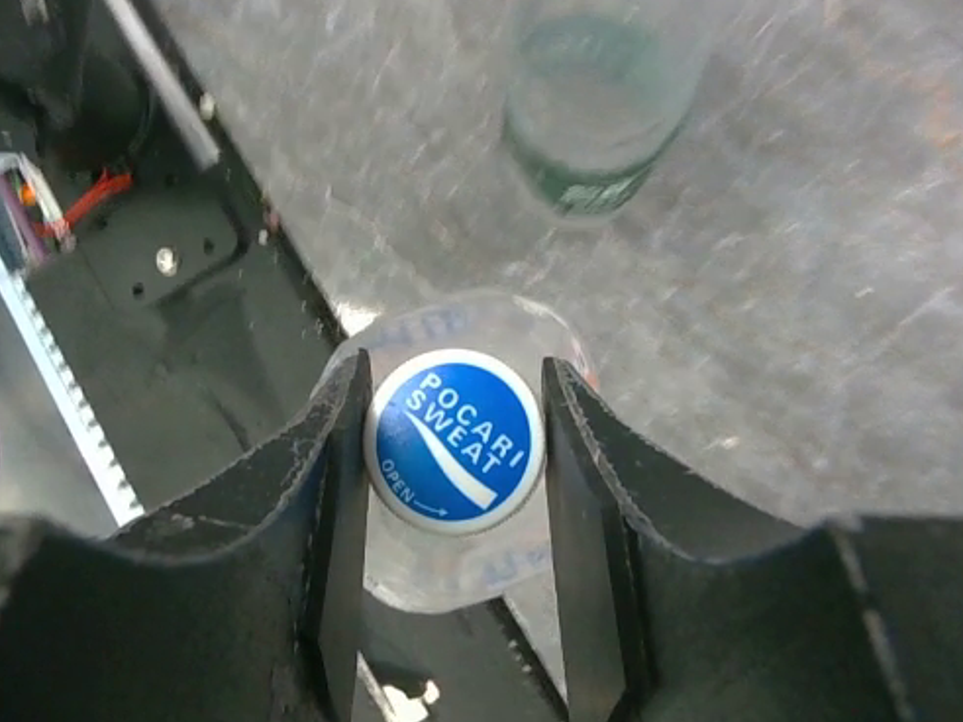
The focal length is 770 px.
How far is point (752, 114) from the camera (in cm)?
37.9
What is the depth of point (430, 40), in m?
0.40
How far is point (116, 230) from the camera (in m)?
0.38
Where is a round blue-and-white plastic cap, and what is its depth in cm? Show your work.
Location: (456, 430)
Edges: (454, 350), (454, 534)
Size in the image = 534 - 350 = 184 px
Physical size: about 2.9 cm
Depth = focal length * physical size / size in the image = 770 * 2.9 / 184 = 12.1 cm
